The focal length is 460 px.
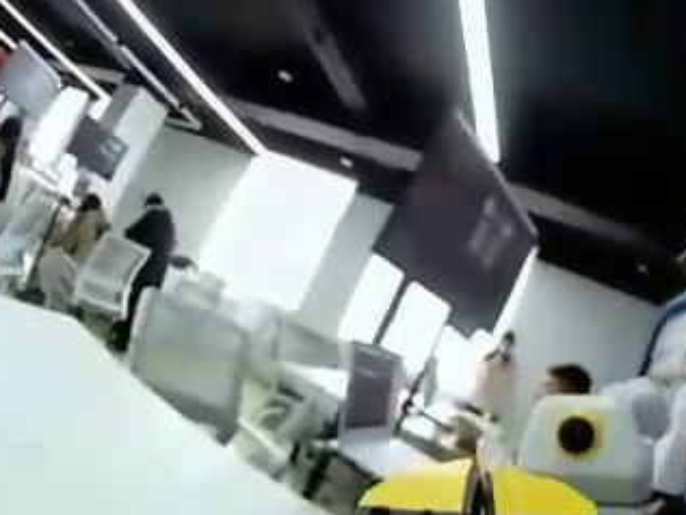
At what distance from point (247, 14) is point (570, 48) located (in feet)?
7.658

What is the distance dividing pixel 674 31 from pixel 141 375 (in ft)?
8.561

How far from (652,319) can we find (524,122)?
2.731 metres

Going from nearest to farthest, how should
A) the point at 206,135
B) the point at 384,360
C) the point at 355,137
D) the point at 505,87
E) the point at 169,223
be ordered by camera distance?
the point at 384,360 < the point at 505,87 < the point at 169,223 < the point at 355,137 < the point at 206,135

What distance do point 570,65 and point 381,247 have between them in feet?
6.540

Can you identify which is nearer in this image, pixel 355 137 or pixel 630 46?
pixel 630 46

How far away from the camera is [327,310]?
509.5cm

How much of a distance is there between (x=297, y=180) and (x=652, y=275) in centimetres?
423.5

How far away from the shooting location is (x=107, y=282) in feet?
9.187

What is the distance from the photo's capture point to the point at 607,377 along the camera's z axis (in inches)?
152.93

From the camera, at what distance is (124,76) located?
5.796 metres

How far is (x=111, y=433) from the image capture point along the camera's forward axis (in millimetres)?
707

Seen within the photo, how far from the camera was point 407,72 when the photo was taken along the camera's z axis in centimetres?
302.6

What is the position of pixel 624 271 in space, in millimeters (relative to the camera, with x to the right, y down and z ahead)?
(2724, 148, 3876)

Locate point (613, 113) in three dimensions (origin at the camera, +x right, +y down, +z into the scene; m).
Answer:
(1.557, -0.880, 2.278)

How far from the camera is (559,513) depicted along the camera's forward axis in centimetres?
7.1

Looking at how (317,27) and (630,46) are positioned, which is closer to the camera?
(630,46)

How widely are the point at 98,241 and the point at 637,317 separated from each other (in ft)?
15.975

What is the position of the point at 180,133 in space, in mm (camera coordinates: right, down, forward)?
(-2567, -1810, 6519)

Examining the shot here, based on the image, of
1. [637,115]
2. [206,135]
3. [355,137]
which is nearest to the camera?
[637,115]

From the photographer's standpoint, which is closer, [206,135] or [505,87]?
[505,87]

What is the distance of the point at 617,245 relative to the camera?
346.6cm

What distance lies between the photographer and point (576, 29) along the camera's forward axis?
186.5 centimetres
